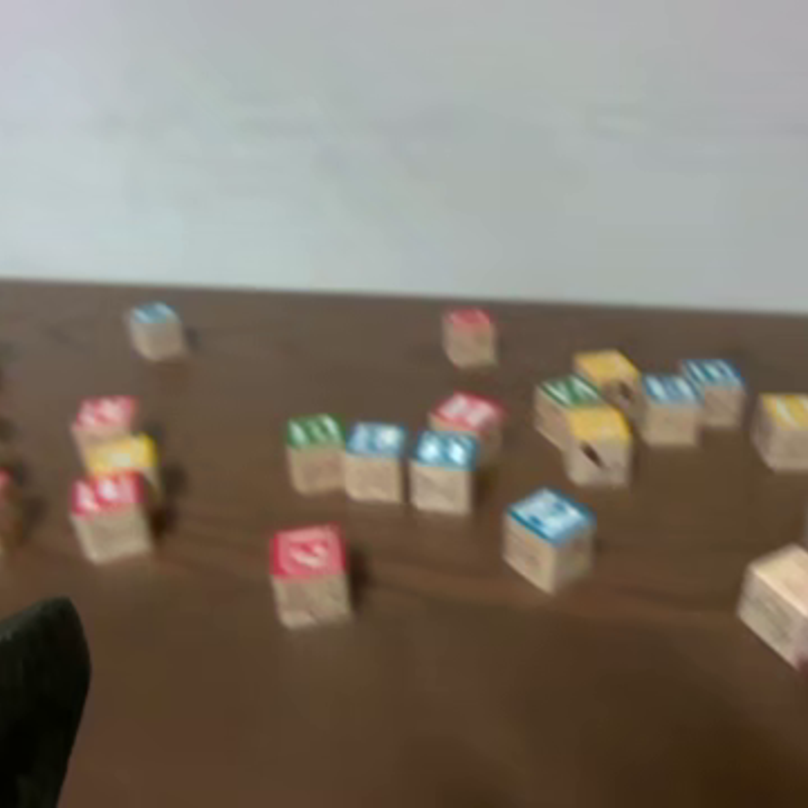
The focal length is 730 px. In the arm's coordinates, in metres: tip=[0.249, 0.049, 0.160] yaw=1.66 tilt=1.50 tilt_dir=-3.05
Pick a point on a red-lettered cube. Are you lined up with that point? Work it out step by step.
Red-lettered cube: at (111, 497)
Going straight down, the gripper lands: below the picture
Error right in the picture ≈ -0.171 m
Error up in the picture ≈ 0.221 m
Picture right, in the arm's axes = (cos(yaw), sin(yaw)) = (cos(1.66), sin(1.66)) = (-0.089, 0.996)
Picture up, in the arm's axes = (-sin(yaw), cos(yaw)) = (-0.996, -0.089)
Move = error right * picture right + error up * picture up = -0.171 * (-0.089, 0.996) + 0.221 * (-0.996, -0.089) = (-0.205, -0.190) m
New position = tip + move = (0.249, 0.049) + (-0.205, -0.190) = (0.044, -0.141) m
Distance to move = sqrt((-0.205)^2 + (-0.190)^2) = 0.280 m
Lined up (within 0.02 m)? 0.280 >= 0.02, so no
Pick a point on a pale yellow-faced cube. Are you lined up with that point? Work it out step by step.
Pale yellow-faced cube: at (795, 429)
Going straight down, the gripper lands: below the picture
Error right in the picture ≈ 0.186 m
Error up in the picture ≈ 0.285 m
Picture right, in the arm's axes = (cos(yaw), sin(yaw)) = (cos(1.66), sin(1.66)) = (-0.089, 0.996)
Picture up, in the arm's axes = (-sin(yaw), cos(yaw)) = (-0.996, -0.089)
Move = error right * picture right + error up * picture up = 0.186 * (-0.089, 0.996) + 0.285 * (-0.996, -0.089) = (-0.300, 0.160) m
New position = tip + move = (0.249, 0.049) + (-0.300, 0.160) = (-0.051, 0.209) m
Distance to move = sqrt((-0.300)^2 + 0.160^2) = 0.340 m
Lined up (within 0.02 m)? 0.340 >= 0.02, so no
